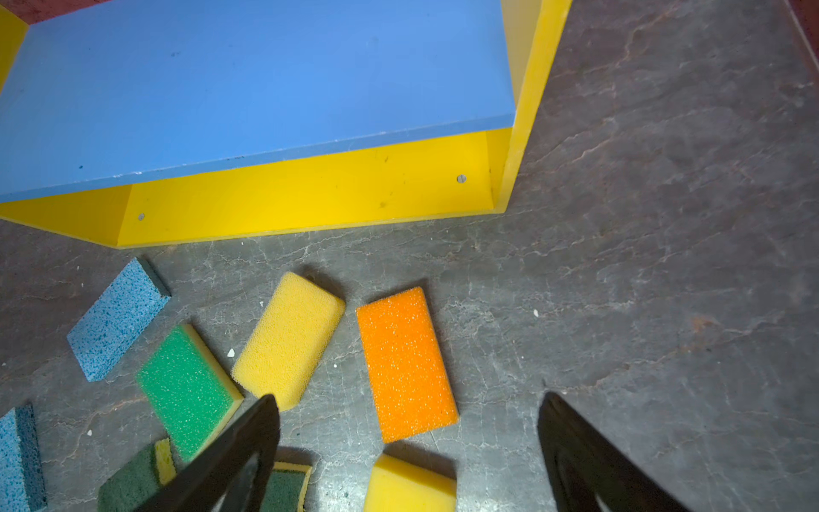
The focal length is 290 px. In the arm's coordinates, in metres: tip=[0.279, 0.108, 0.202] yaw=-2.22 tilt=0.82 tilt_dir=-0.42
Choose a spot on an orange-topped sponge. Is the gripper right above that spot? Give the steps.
Orange-topped sponge: pixel (413, 397)
Spot straight below the gripper: (452, 376)
Offset right in the picture ≈ -0.034 m
Offset up in the picture ≈ -0.015 m
Picture right, in the arm's axes = (cos(yaw), sin(yaw)) = (cos(-2.22), sin(-2.22)) = (-0.605, -0.797)
Picture up, in the arm's axes = (-sin(yaw), cos(yaw)) = (0.797, -0.605)
Move = offset right · picture right + offset up · picture up = -0.034 · (-0.605, -0.797) + (-0.015) · (0.797, -0.605) = (0.009, 0.036) m
Goal = tip + move = (0.279, 0.108) + (0.009, 0.036) = (0.288, 0.144) m
Length of the move = √(0.009² + 0.036²) = 0.037 m
Lined up (within 0.02 m)? 0.037 ≥ 0.02, so no
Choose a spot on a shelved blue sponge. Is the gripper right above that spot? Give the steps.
Shelved blue sponge: pixel (135, 297)
Spot straight below the gripper: (452, 376)
Offset right in the picture ≈ -0.381 m
Offset up in the picture ≈ 0.075 m
Picture right, in the arm's axes = (cos(yaw), sin(yaw)) = (cos(-2.22), sin(-2.22)) = (-0.605, -0.797)
Picture up, in the arm's axes = (-sin(yaw), cos(yaw)) = (0.797, -0.605)
Move = offset right · picture right + offset up · picture up = -0.381 · (-0.605, -0.797) + 0.075 · (0.797, -0.605) = (0.290, 0.258) m
Goal = tip + move = (0.279, 0.108) + (0.290, 0.258) = (0.569, 0.366) m
Length of the move = √(0.290² + 0.258²) = 0.388 m
Lined up (within 0.02 m)? 0.388 ≥ 0.02, so no
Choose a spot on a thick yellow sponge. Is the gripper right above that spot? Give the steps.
Thick yellow sponge: pixel (277, 361)
Spot straight below the gripper: (452, 376)
Offset right in the picture ≈ -0.168 m
Offset up in the picture ≈ 0.011 m
Picture right, in the arm's axes = (cos(yaw), sin(yaw)) = (cos(-2.22), sin(-2.22)) = (-0.605, -0.797)
Picture up, in the arm's axes = (-sin(yaw), cos(yaw)) = (0.797, -0.605)
Move = offset right · picture right + offset up · picture up = -0.168 · (-0.605, -0.797) + 0.011 · (0.797, -0.605) = (0.110, 0.127) m
Goal = tip + move = (0.279, 0.108) + (0.110, 0.127) = (0.389, 0.235) m
Length of the move = √(0.110² + 0.127²) = 0.168 m
Lined up (within 0.02 m)? 0.168 ≥ 0.02, so no
